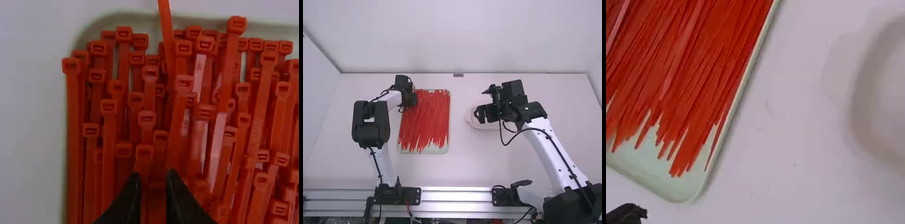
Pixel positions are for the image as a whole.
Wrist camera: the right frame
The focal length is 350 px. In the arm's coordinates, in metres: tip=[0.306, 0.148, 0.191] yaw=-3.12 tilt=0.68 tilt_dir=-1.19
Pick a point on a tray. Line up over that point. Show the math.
Tray: pixel (656, 175)
Where the gripper would land: (881, 175)
Offset right in the image: about -0.237 m
Offset up in the image: about 0.000 m
Image right, in the arm's axes = (cos(yaw), sin(yaw)) = (cos(-3.12), sin(-3.12)) = (-1.000, -0.022)
Image up, in the arm's axes = (-sin(yaw), cos(yaw)) = (0.022, -1.000)
Move = offset right * image right + offset up * image up = -0.237 * (-1.000, -0.022) + 0.000 * (0.022, -1.000) = (0.237, 0.005) m
Goal = tip + move = (0.306, 0.148) + (0.237, 0.005) = (0.543, 0.153) m
Length of the move = sqrt(0.237^2 + 0.005^2) = 0.237 m
Lined up before moving (within 0.02 m)? 0.237 >= 0.02, so no
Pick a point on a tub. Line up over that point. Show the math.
Tub: pixel (877, 38)
Where the gripper would land: (881, 175)
Offset right in the image: about 0.005 m
Offset up in the image: about 0.114 m
Image right, in the arm's axes = (cos(yaw), sin(yaw)) = (cos(-3.12), sin(-3.12)) = (-1.000, -0.022)
Image up, in the arm's axes = (-sin(yaw), cos(yaw)) = (0.022, -1.000)
Move = offset right * image right + offset up * image up = 0.005 * (-1.000, -0.022) + 0.114 * (0.022, -1.000) = (-0.002, -0.114) m
Goal = tip + move = (0.306, 0.148) + (-0.002, -0.114) = (0.304, 0.034) m
Length of the move = sqrt((-0.002)^2 + (-0.114)^2) = 0.114 m
Lined up before moving (within 0.02 m)? 0.114 >= 0.02, so no
